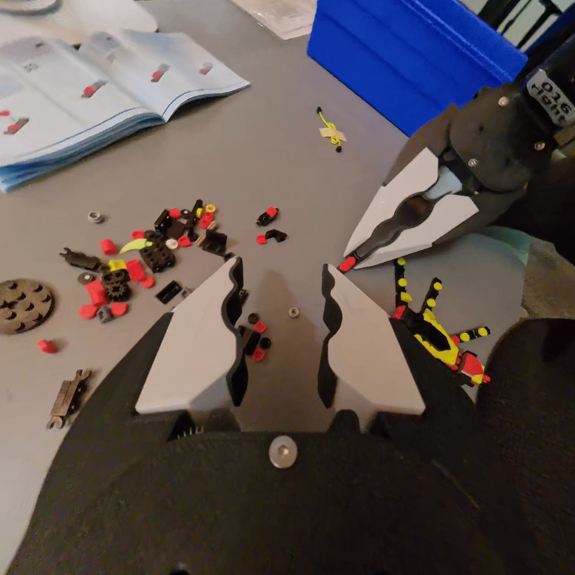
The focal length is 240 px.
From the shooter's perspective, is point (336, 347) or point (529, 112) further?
point (529, 112)

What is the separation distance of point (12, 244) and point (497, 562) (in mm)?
239

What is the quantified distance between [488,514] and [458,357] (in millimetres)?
189

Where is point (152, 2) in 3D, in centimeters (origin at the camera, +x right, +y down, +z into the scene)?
(-16.4, -34.8, 29.4)

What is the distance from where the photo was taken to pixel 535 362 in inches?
8.71

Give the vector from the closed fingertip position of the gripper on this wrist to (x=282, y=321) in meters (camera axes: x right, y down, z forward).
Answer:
(-0.004, 0.040, 0.031)

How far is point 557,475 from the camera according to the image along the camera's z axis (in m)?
0.160

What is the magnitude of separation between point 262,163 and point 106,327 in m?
0.198

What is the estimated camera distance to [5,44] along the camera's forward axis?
0.184m

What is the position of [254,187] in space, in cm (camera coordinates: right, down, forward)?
(-3.2, -9.5, 22.8)

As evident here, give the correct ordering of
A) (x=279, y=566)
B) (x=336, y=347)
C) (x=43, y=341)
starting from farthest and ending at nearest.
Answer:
(x=43, y=341) > (x=336, y=347) > (x=279, y=566)

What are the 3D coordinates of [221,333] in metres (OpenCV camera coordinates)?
(-0.023, 0.016, 0.084)

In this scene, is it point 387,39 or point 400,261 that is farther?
point 387,39

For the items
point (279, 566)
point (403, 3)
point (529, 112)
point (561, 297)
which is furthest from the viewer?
point (561, 297)

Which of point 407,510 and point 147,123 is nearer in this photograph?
point 407,510

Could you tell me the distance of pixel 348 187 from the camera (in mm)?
274

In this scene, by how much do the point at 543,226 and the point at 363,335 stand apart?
1.063 ft

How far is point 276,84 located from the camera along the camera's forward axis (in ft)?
1.018

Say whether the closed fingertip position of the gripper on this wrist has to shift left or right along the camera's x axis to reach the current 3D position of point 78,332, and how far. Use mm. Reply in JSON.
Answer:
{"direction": "left", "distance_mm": 122}

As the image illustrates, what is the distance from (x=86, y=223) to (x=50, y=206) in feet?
0.081

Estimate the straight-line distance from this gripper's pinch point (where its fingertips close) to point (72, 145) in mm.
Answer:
177

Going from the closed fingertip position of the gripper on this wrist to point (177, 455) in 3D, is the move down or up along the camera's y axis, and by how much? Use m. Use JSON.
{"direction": "down", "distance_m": 0.049}

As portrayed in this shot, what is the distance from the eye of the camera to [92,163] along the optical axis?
185mm

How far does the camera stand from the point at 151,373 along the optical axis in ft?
0.231

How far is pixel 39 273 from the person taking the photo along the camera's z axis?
0.145 metres

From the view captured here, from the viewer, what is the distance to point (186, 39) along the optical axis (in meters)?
0.284

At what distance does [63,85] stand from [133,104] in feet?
0.156
